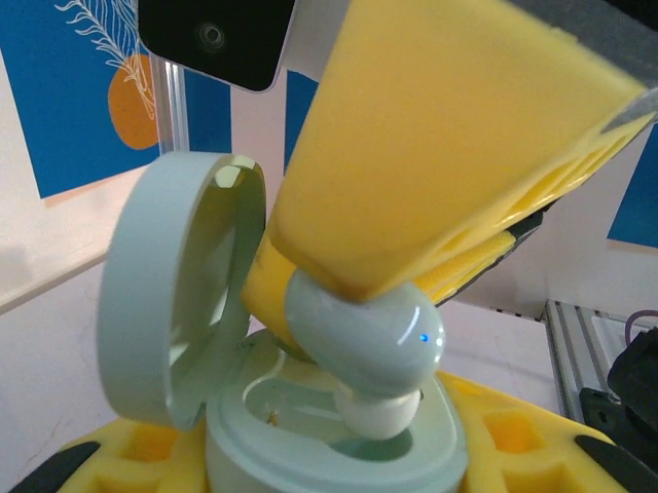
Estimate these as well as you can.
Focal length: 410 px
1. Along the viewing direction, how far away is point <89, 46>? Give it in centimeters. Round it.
Maybe 60 cm.
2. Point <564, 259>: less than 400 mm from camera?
no
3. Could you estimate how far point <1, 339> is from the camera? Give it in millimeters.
I'd estimate 496 mm.
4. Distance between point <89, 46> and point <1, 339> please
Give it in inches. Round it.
It comes to 17 in.
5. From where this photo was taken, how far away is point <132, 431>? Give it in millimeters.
Depth: 66 mm.
